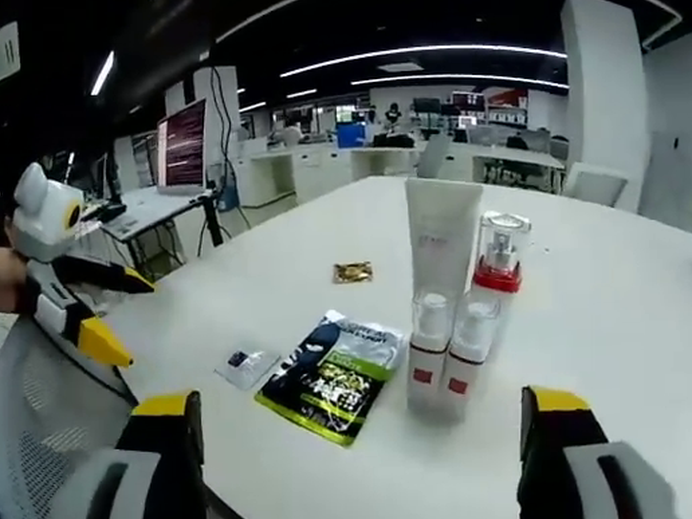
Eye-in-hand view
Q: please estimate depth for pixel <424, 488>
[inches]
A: The depth is 6.3 inches.
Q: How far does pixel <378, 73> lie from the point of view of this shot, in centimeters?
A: About 502.4 centimeters from the camera.
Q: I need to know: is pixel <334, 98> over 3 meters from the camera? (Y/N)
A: Y
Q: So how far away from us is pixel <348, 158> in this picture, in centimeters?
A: Its depth is about 267.4 centimeters.
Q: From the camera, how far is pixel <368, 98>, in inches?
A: It's roughly 213.0 inches from the lens.
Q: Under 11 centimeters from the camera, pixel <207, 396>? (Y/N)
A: N
